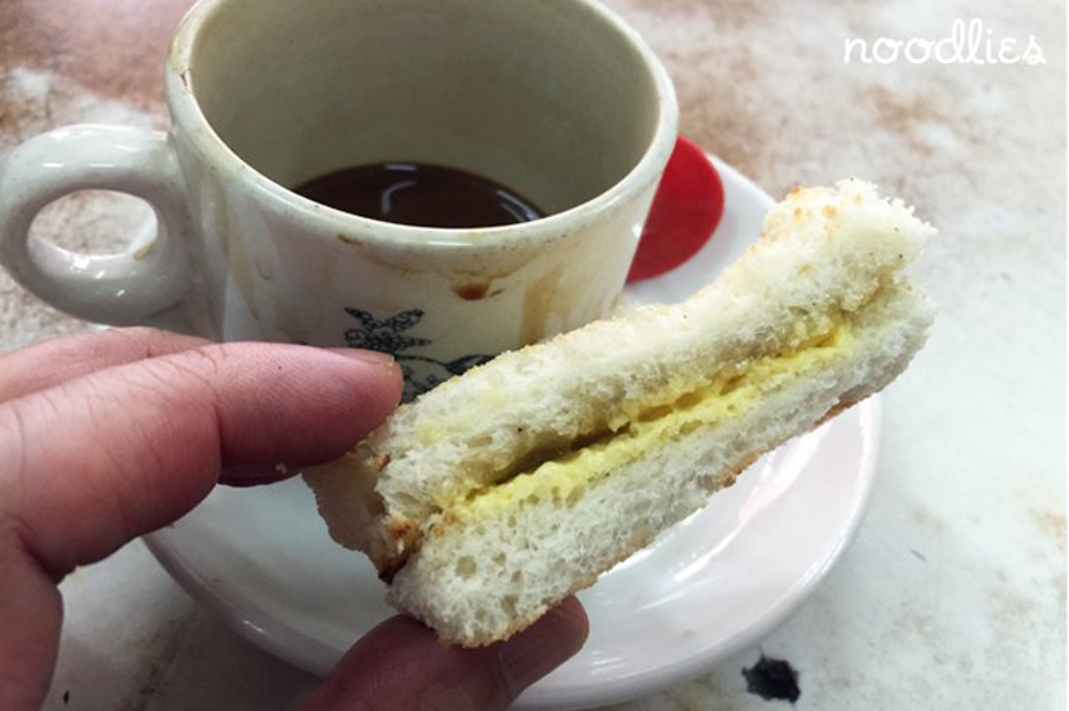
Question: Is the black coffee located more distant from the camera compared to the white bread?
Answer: yes

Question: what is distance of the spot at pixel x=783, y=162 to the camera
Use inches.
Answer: 14.0 inches

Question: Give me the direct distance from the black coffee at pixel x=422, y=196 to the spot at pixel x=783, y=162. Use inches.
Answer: 4.3 inches

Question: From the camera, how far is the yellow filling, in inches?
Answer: 8.5 inches

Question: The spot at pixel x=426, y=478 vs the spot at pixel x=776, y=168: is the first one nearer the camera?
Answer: yes

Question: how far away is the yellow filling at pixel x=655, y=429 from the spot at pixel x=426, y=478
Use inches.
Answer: 1.3 inches

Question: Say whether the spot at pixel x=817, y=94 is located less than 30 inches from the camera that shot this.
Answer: yes

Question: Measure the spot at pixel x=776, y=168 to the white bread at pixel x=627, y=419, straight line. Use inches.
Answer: 5.9 inches

